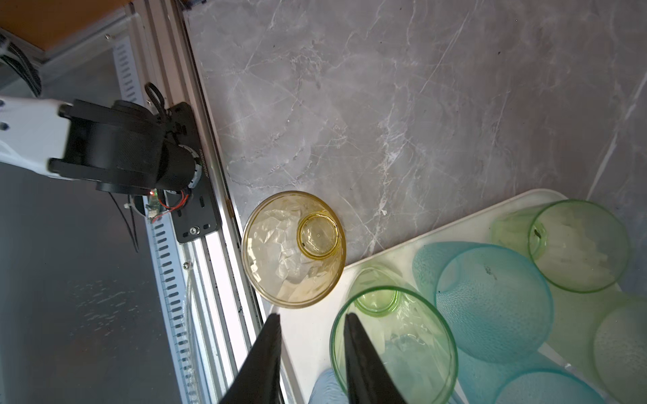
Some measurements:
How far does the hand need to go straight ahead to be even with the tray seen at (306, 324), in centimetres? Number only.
13.5
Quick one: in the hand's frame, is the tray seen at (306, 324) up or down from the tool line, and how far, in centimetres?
19.1 down
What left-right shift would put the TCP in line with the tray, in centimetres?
0.9 left
